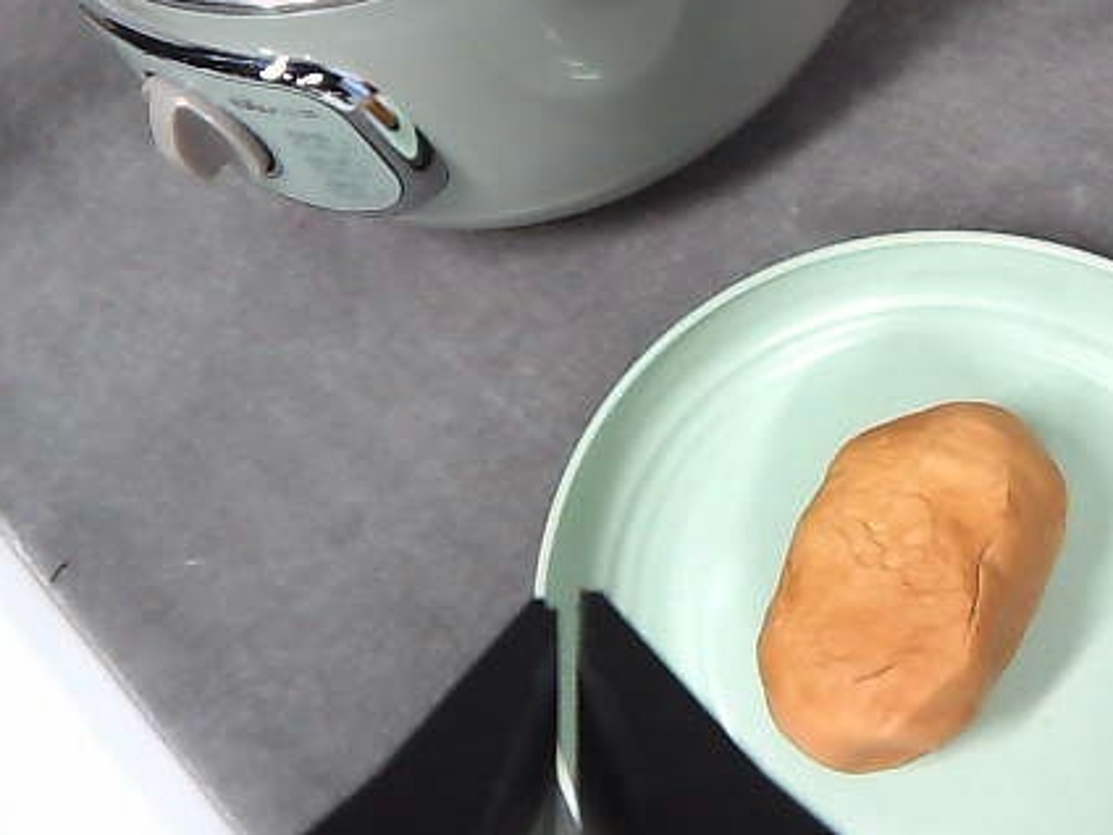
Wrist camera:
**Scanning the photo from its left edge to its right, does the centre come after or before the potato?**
Before.

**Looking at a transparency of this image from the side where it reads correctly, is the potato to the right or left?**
Right.

